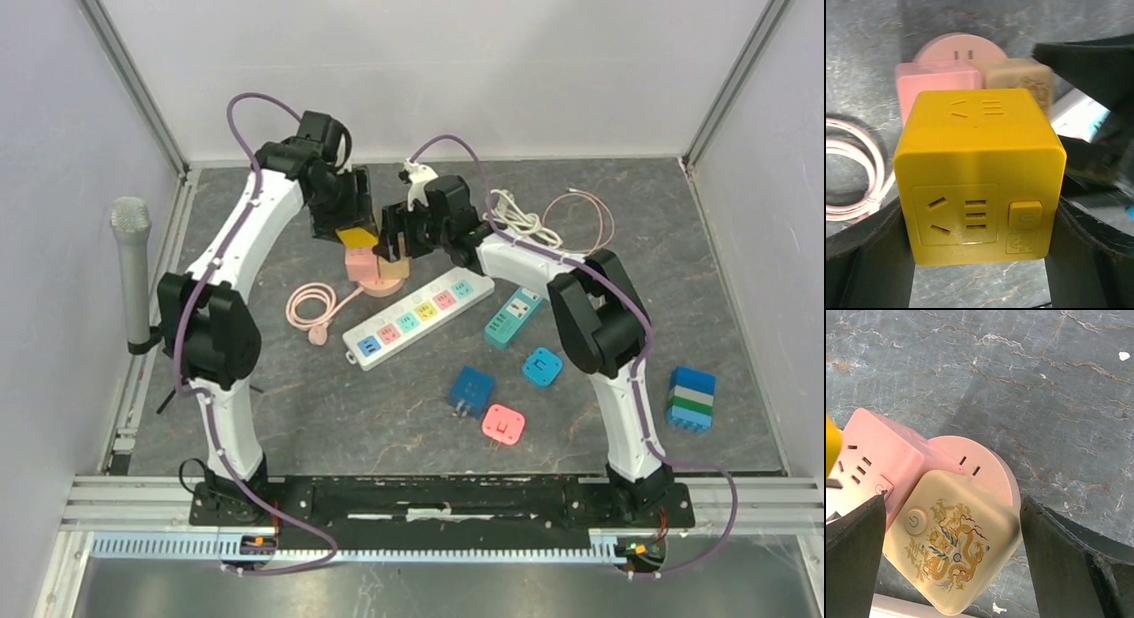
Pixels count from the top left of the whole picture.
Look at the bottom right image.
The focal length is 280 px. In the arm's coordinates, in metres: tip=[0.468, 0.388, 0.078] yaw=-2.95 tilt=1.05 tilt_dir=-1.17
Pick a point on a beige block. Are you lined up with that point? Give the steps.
Beige block: pixel (952, 556)
Where the gripper would land if lowered straight down: (954, 500)
Offset right in the image ≈ 0.002 m
Offset up in the image ≈ -0.027 m
Image right, in the arm's axes = (cos(yaw), sin(yaw)) = (cos(-2.95), sin(-2.95)) = (-0.982, -0.190)
Image up, in the arm's axes = (-sin(yaw), cos(yaw)) = (0.190, -0.982)
Move = offset right × image right + offset up × image up = 0.002 × (-0.982, -0.190) + (-0.027) × (0.190, -0.982) = (-0.007, 0.026) m
Target = tip + move = (0.468, 0.388) + (-0.007, 0.026) = (0.461, 0.414) m
Length of the move = √((-0.007)² + 0.026²) = 0.027 m
Lined up (within 0.02 m)? 0.027 ≥ 0.02, so no
